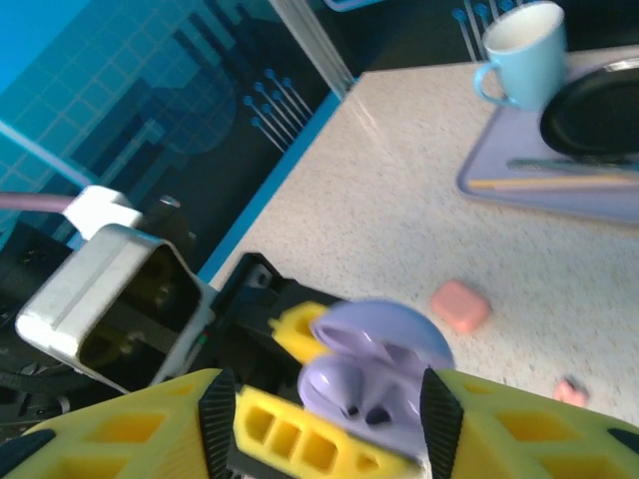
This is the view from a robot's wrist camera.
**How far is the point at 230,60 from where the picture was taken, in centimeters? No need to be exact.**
73cm

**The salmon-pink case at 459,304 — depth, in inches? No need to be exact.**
16in

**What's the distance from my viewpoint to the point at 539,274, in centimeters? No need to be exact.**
40cm

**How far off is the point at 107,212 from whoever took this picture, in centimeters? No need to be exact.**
14cm

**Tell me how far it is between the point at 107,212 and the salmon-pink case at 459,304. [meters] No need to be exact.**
0.35m

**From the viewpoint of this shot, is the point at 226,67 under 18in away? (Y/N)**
N

